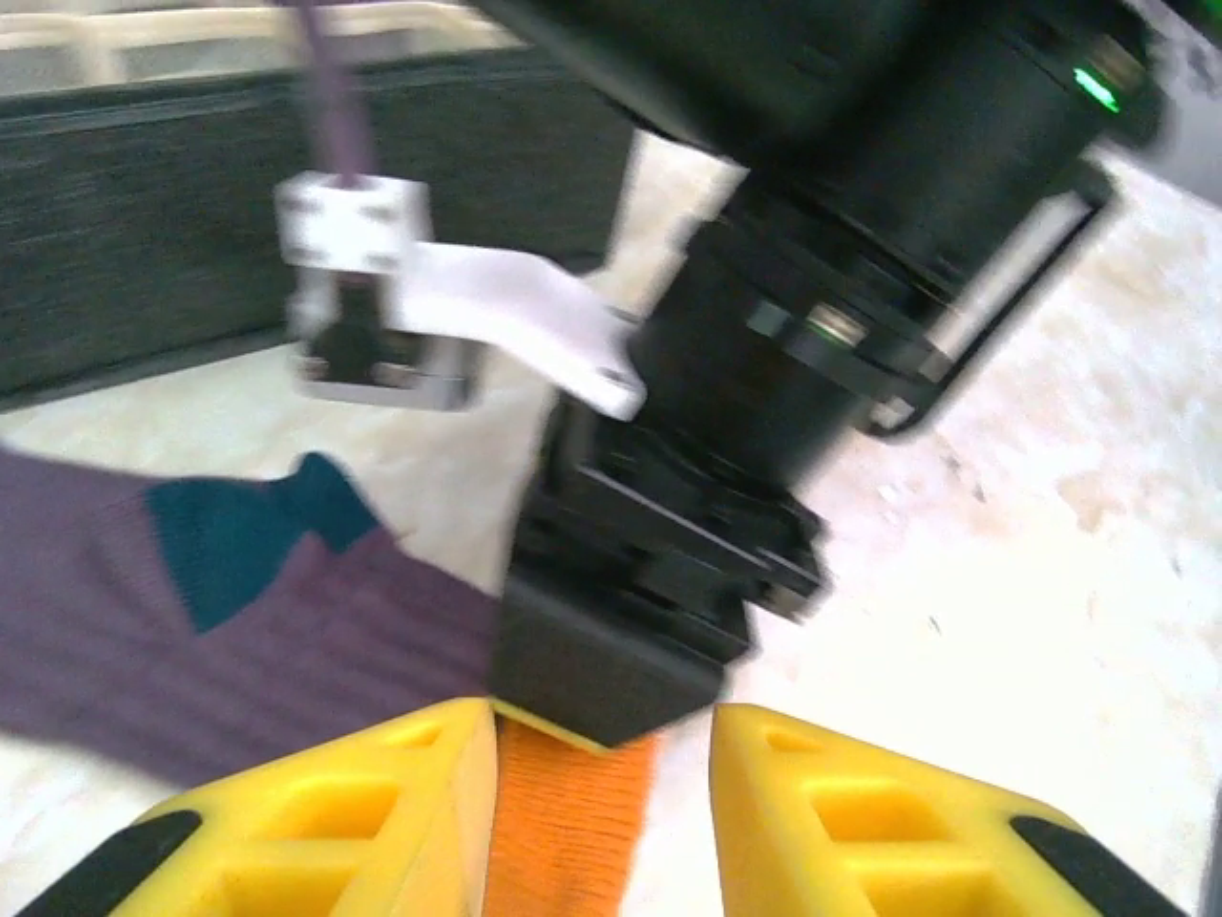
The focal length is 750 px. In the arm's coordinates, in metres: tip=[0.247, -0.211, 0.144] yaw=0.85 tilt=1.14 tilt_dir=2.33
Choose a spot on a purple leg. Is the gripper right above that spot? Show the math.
Purple leg: at (115, 631)
Where the gripper would land: (509, 899)
Offset right in the image ≈ -0.121 m
Offset up in the image ≈ 0.064 m
Image right, in the arm's axes = (cos(yaw), sin(yaw)) = (cos(0.85), sin(0.85)) = (0.660, 0.751)
Image up, in the arm's axes = (-sin(yaw), cos(yaw)) = (-0.751, 0.660)
Move = offset right · image right + offset up · image up = -0.121 · (0.660, 0.751) + 0.064 · (-0.751, 0.660) = (-0.128, -0.049) m
Target = tip + move = (0.247, -0.211) + (-0.128, -0.049) = (0.119, -0.260) m
Distance to move = √((-0.128)² + (-0.049)²) = 0.137 m
Lined up (within 0.02 m)? 0.137 ≥ 0.02, so no
